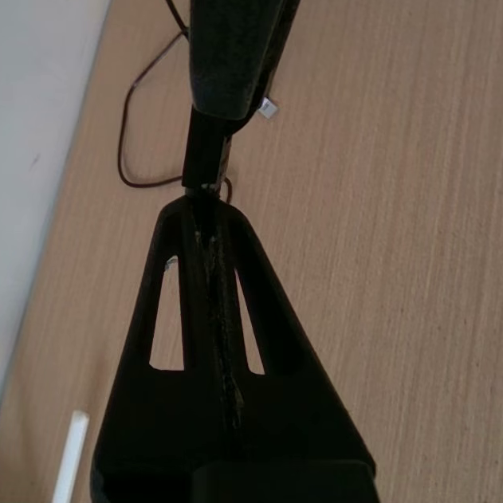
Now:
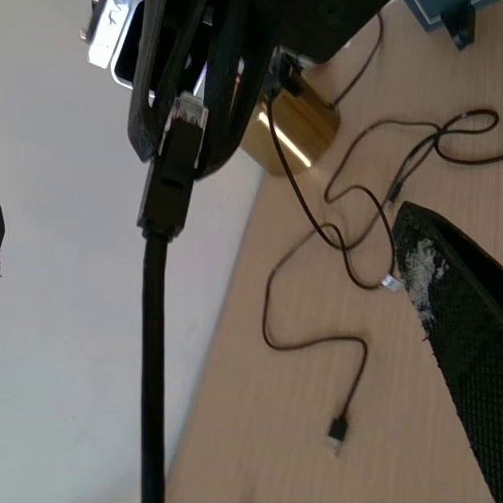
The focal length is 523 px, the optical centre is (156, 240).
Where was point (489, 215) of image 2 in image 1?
[388, 17]
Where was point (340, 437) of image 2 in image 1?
hidden
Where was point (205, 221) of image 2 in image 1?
[45, 20]
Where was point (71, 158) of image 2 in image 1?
out of view
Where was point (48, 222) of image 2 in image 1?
out of view
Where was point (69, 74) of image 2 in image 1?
out of view
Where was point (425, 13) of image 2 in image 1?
out of view
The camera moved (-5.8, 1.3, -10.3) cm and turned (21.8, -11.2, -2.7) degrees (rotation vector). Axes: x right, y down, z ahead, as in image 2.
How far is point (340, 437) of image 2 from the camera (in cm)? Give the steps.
Same point in image 1: hidden, so can't triangulate
Estimated depth ≈ 41.7 cm
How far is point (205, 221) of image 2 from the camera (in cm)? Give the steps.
Same point in image 1: (45, 20)
Lens distortion: small
Corrected for the turn = (45, 20) rotated by (-21.8, 11.2, 2.7) degrees = (159, 231)
Shift in x = 159 - 205 = -46 px
Pixels from centre = 159 - 156 = 3 px
Depth = (focal length * move right - pixels from centre * move ahead) / shift = (523 * (-5.8) - 3 * (-10.3)) / (-46) = (-3033.4 - (-30.9)) / (-46) = -3002.5 / (-46) = 65.3 cm
